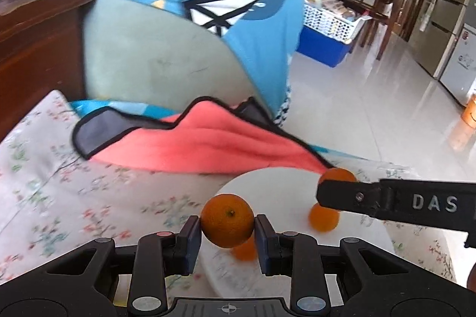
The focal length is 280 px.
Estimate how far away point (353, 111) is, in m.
1.27
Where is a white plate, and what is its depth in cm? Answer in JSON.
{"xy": [282, 193], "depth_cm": 31.2}
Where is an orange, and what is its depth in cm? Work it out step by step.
Pixel: (226, 217)
Endpoints: (227, 193), (227, 247)
Size in pixels = 247 − 193 = 54 px
True size ≈ 2.9 cm
Distance from the camera = focal length × true size ÷ size in pixels = 280 × 2.9 ÷ 54 = 15.0 cm
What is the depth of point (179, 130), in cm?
31.5
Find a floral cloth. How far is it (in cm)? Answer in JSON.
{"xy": [35, 202], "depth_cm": 24.4}
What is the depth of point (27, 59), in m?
0.26
